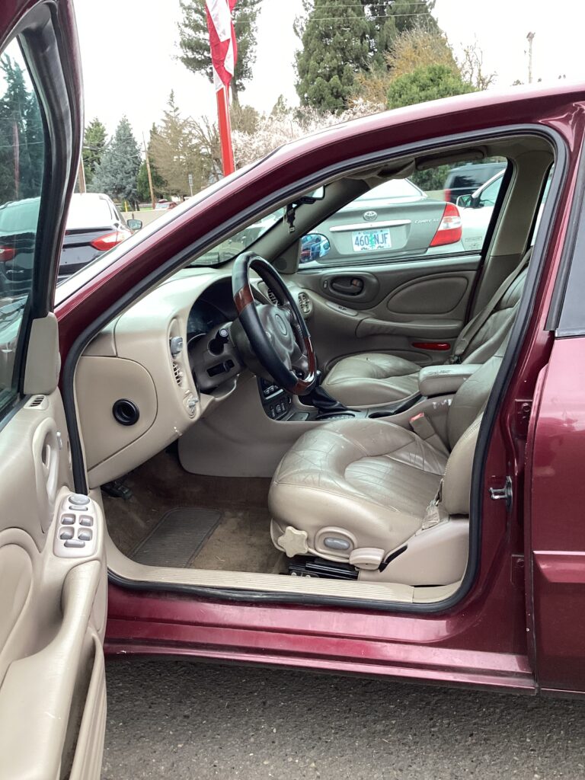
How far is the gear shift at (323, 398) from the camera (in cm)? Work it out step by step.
Endpoints: (317, 371), (349, 415)
True size ≈ 17.6 cm
Size in the image = sqrt((349 - 317)^2 + (415 - 371)^2) = 54 px
Focal length ≈ 700 px
Depth = focal length * true size / size in the image = 700 * 17.6 / 54 = 228.1 cm
